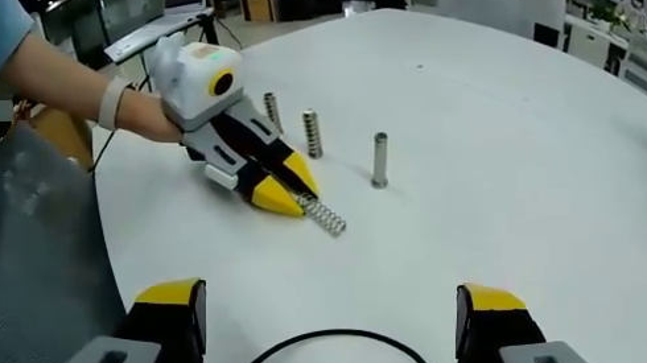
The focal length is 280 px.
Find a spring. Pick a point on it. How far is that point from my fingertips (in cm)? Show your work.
Where the fingertips would meet: at (334, 292), depth ≈ 12.5 cm
Spring: at (318, 211), depth ≈ 24.7 cm
Ahead = object depth − fingertip depth = 24.7 − 12.5 = 12.2 cm
Right of the fingertips ≈ -1.1 cm
Down from the fingertips ≈ -2.0 cm
Straight-line distance = √(ahead² + right² + down²) = √(12.2² + (-1.1)² + (-2.0)²) = 12.4 cm
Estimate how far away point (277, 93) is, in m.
0.47
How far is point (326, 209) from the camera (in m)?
0.25
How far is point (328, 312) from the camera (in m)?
0.18
